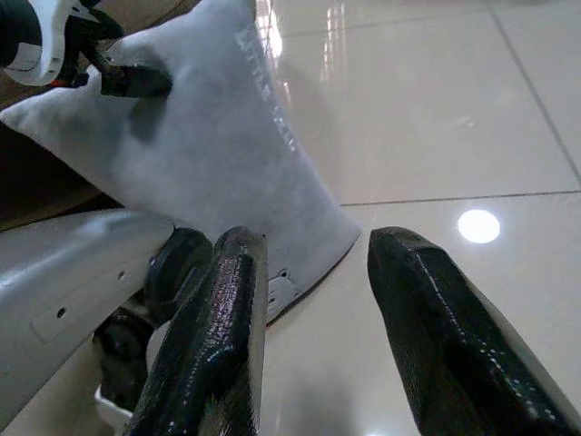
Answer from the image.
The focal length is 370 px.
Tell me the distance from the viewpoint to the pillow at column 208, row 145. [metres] ~0.347 m
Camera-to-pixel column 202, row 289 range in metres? ~0.065 m
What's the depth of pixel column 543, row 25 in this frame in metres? ~0.795 m
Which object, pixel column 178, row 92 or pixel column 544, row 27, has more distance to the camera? pixel column 544, row 27
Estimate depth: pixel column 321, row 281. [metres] ~0.559 m
